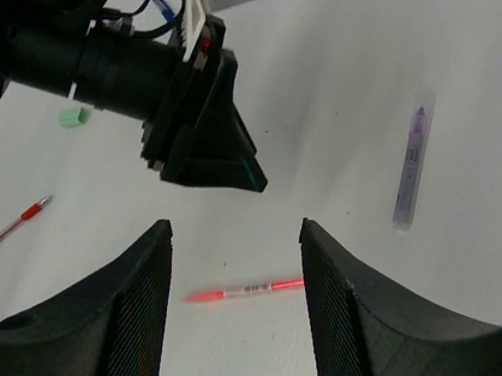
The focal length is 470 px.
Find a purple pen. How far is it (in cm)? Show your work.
Position in the image: (418, 129)
Edge pixels: (401, 228), (422, 106)
Span in pixels = √((422 − 401)² + (228 − 106)²) = 124 px
Actual span ≈ 10.7 cm
Depth = focal length × actual span / span in pixels = 470 × 10.7 / 124 = 40.6 cm
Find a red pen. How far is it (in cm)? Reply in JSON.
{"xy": [34, 209], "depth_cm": 61.4}
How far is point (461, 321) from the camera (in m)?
0.075
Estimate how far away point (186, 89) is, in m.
0.293
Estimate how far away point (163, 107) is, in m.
0.300
